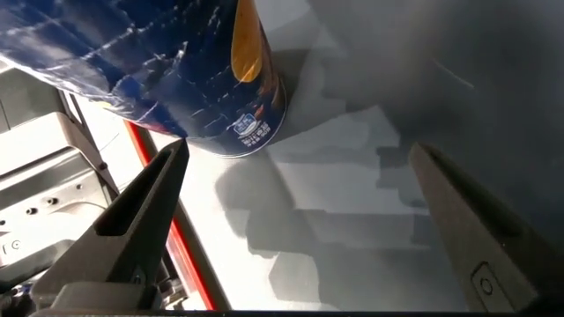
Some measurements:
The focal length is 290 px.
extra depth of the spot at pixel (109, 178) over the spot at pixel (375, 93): 0.186 meters.
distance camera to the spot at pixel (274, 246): 0.163 meters.
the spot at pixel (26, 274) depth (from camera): 0.309 meters.
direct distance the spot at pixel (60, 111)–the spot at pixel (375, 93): 0.366 meters.
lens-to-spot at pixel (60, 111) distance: 0.343 meters.
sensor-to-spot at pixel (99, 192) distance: 0.330 meters.
